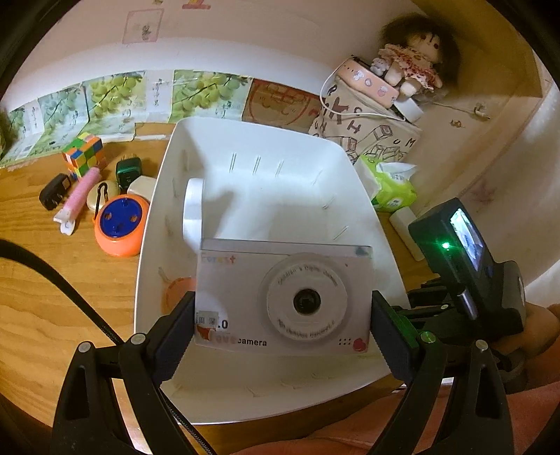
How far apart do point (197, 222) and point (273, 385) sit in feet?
0.590

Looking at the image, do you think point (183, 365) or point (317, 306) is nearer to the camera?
point (317, 306)

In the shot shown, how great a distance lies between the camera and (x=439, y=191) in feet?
1.136

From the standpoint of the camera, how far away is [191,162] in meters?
0.281

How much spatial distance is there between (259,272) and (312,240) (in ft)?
0.692

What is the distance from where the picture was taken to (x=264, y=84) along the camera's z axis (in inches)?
13.94

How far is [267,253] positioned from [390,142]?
39.6cm

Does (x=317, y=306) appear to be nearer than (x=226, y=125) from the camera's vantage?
Yes

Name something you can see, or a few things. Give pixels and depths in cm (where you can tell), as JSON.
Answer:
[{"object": "puzzle cube", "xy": [82, 155]}, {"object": "white bin", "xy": [301, 168], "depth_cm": 34.7}, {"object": "orange round toy", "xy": [120, 225], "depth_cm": 18.2}]

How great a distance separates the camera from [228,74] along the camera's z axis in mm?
315

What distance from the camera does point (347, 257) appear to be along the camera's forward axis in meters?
0.098

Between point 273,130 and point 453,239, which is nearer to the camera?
point 453,239

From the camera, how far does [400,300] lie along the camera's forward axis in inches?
7.59

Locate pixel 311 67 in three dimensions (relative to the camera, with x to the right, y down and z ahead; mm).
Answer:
(62, -333, 332)

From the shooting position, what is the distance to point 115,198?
194 millimetres

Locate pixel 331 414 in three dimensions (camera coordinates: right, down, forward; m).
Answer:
(0.059, 0.209, 0.178)

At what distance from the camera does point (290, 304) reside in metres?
0.092

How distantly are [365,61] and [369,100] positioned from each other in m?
0.136
